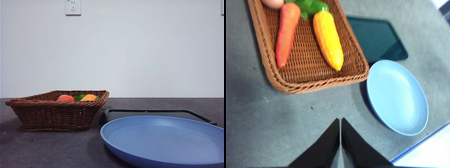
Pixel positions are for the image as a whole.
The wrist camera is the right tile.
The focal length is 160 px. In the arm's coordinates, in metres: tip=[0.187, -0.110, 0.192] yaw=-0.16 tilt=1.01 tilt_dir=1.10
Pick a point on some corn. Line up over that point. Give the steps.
Corn: pixel (328, 39)
Where the gripper would land: (294, 157)
Error right in the picture ≈ 0.022 m
Error up in the picture ≈ 0.218 m
Picture right, in the arm's axes = (cos(yaw), sin(yaw)) = (cos(-0.16), sin(-0.16)) = (0.987, -0.159)
Picture up, in the arm's axes = (-sin(yaw), cos(yaw)) = (0.159, 0.987)
Move = error right × picture right + error up × picture up = 0.022 × (0.987, -0.159) + 0.218 × (0.159, 0.987) = (0.056, 0.212) m
Target = tip + move = (0.187, -0.110) + (0.056, 0.212) = (0.243, 0.102) m
Length of the move = √(0.056² + 0.212²) = 0.219 m
Lined up already (within 0.02 m)? 0.219 ≥ 0.02, so no
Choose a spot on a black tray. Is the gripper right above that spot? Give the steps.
Black tray: pixel (376, 38)
Where the gripper would land: (294, 157)
Error right in the picture ≈ 0.197 m
Error up in the picture ≈ 0.351 m
Picture right, in the arm's axes = (cos(yaw), sin(yaw)) = (cos(-0.16), sin(-0.16)) = (0.987, -0.159)
Picture up, in the arm's axes = (-sin(yaw), cos(yaw)) = (0.159, 0.987)
Move = error right × picture right + error up × picture up = 0.197 × (0.987, -0.159) + 0.351 × (0.159, 0.987) = (0.250, 0.315) m
Target = tip + move = (0.187, -0.110) + (0.250, 0.315) = (0.437, 0.205) m
Length of the move = √(0.250² + 0.315²) = 0.402 m
Lined up (within 0.02 m)? 0.402 ≥ 0.02, so no
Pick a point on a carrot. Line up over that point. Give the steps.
Carrot: pixel (286, 33)
Where the gripper would land: (294, 157)
Error right in the picture ≈ -0.058 m
Error up in the picture ≈ 0.201 m
Picture right, in the arm's axes = (cos(yaw), sin(yaw)) = (cos(-0.16), sin(-0.16)) = (0.987, -0.159)
Picture up, in the arm's axes = (-sin(yaw), cos(yaw)) = (0.159, 0.987)
Move = error right × picture right + error up × picture up = -0.058 × (0.987, -0.159) + 0.201 × (0.159, 0.987) = (-0.025, 0.208) m
Target = tip + move = (0.187, -0.110) + (-0.025, 0.208) = (0.162, 0.098) m
Length of the move = √((-0.025)² + 0.208²) = 0.209 m
Lined up already (within 0.02 m)? 0.209 ≥ 0.02, so no
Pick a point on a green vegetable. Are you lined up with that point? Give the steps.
Green vegetable: pixel (310, 6)
Where the gripper would land: (294, 157)
Error right in the picture ≈ -0.025 m (measured in the arm's xy plane; from this camera angle, the point appears right of the landing spot)
Error up in the picture ≈ 0.302 m
Picture right, in the arm's axes = (cos(yaw), sin(yaw)) = (cos(-0.16), sin(-0.16)) = (0.987, -0.159)
Picture up, in the arm's axes = (-sin(yaw), cos(yaw)) = (0.159, 0.987)
Move = error right × picture right + error up × picture up = -0.025 × (0.987, -0.159) + 0.302 × (0.159, 0.987) = (0.023, 0.302) m
Target = tip + move = (0.187, -0.110) + (0.023, 0.302) = (0.210, 0.192) m
Length of the move = √(0.023² + 0.302²) = 0.303 m
Lined up (within 0.02 m)? 0.303 ≥ 0.02, so no
